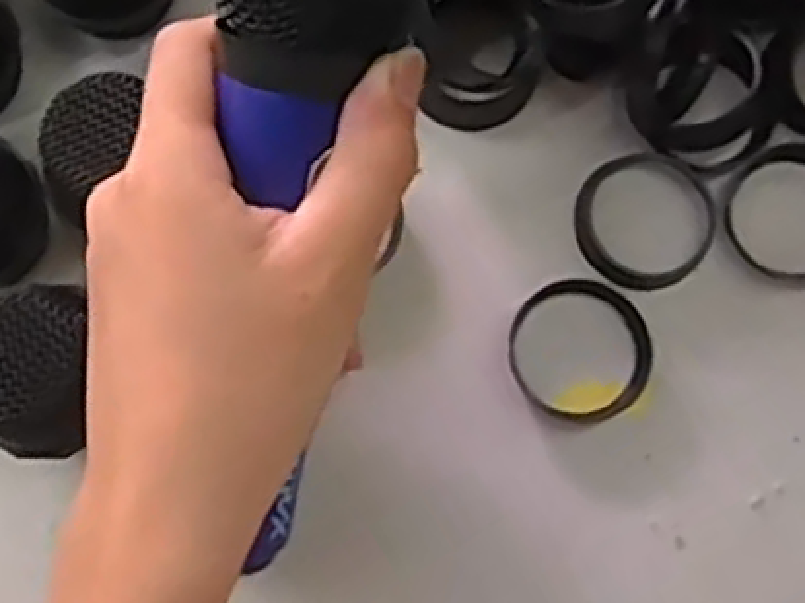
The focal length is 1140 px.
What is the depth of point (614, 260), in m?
0.361
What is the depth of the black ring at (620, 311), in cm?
35.7
